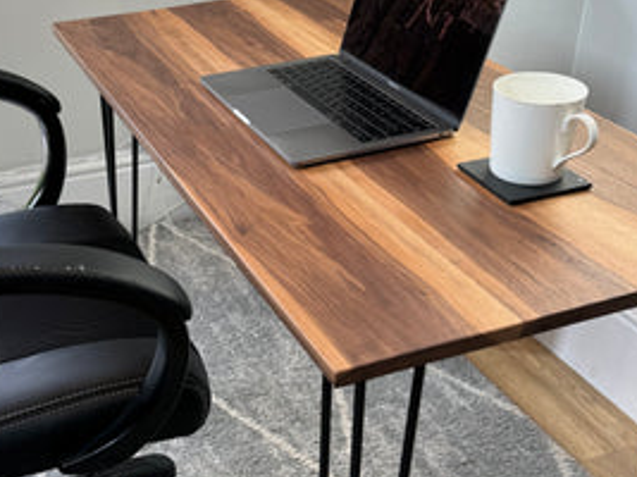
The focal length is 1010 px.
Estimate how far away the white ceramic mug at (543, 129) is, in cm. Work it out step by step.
Opposite edges: (543, 72), (543, 186)
Actual size ≈ 13.1 cm
Size in pixels = 186 - 72 = 114 px
Depth = focal length * actual size / size in pixels = 1010 * 13.1 / 114 = 116.1 cm
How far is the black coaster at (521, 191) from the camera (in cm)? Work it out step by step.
Opposite edges: (458, 169), (591, 186)
Actual size ≈ 15.7 cm
Size in pixels = sqrt((591 - 458)^2 + (186 - 169)^2) = 134 px
Depth = focal length * actual size / size in pixels = 1010 * 15.7 / 134 = 118.3 cm
